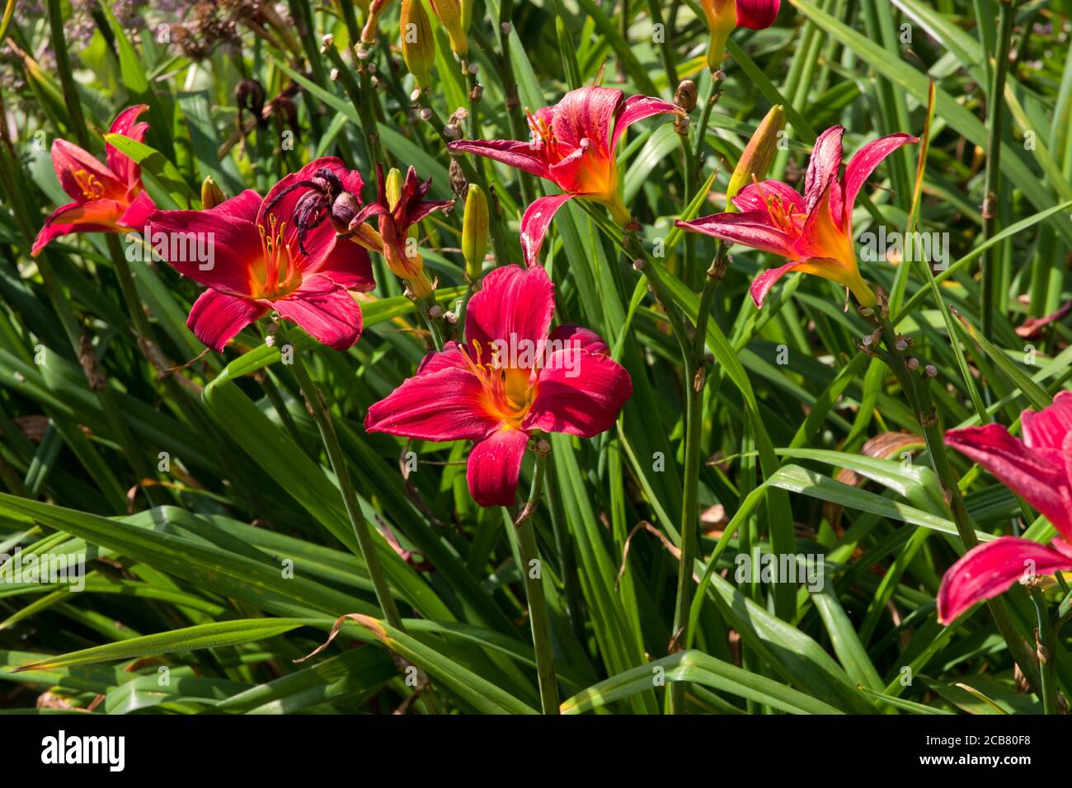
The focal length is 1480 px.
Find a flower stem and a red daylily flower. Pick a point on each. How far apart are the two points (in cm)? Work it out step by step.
Flower stem: pixel (693, 466), depth ≈ 73.8 cm
Red daylily flower: pixel (508, 384), depth ≈ 68.5 cm
Offset across the image ≈ 10.0 cm
Depth offset = 73.8 - 68.5 = 5.3 cm
Total distance = √(offset across the image² + depth offset²) = √(10.0² + 5.3²) = 11.3 cm
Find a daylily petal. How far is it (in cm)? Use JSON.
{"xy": [434, 407], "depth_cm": 66.8}
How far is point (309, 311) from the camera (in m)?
0.693
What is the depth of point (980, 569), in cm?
56.0
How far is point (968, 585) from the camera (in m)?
0.556
